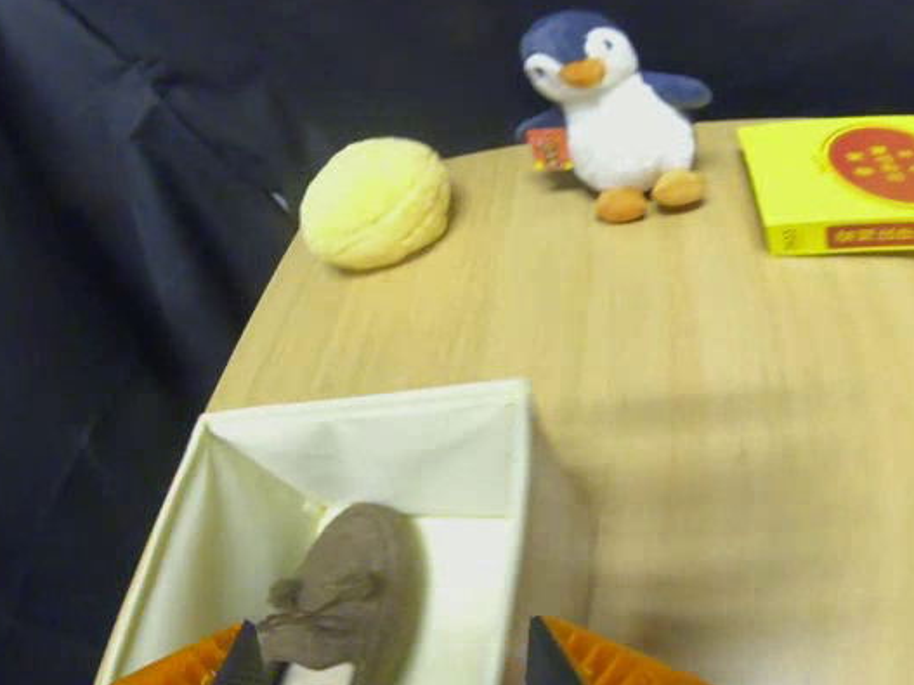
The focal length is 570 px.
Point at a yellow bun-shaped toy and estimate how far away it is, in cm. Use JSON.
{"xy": [375, 203], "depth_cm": 53.3}
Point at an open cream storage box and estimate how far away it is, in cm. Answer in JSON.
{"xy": [455, 451], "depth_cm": 28.6}
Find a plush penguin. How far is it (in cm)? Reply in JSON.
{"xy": [616, 117], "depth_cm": 42.2}
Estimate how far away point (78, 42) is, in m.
0.67
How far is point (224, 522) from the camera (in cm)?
33.5
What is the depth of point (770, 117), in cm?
51.1
